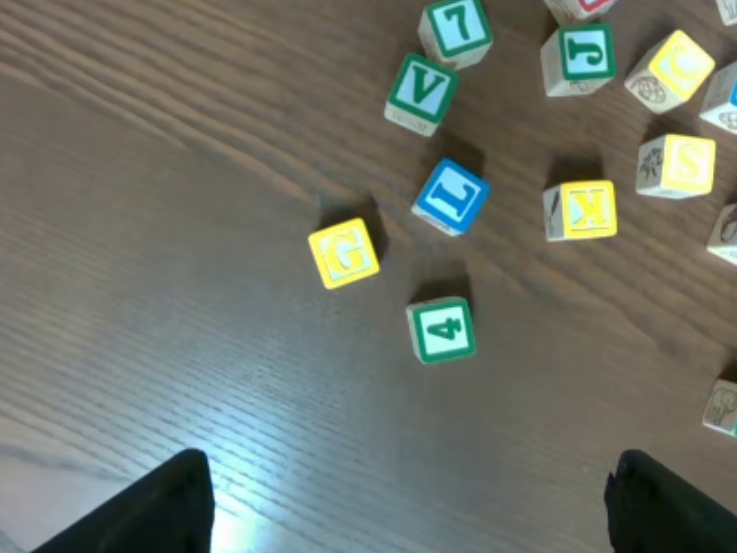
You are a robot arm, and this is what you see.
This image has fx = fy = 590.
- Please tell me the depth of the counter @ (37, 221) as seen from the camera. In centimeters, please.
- 33.5 centimeters.
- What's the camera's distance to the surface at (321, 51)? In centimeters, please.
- 33.9 centimeters.
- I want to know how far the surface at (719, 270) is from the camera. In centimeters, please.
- 34.9 centimeters.
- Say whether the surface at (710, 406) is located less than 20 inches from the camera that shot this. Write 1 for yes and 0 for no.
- 1
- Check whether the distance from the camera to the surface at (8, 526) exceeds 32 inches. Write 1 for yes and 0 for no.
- 0
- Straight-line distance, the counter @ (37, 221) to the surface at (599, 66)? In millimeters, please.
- 319 millimeters.
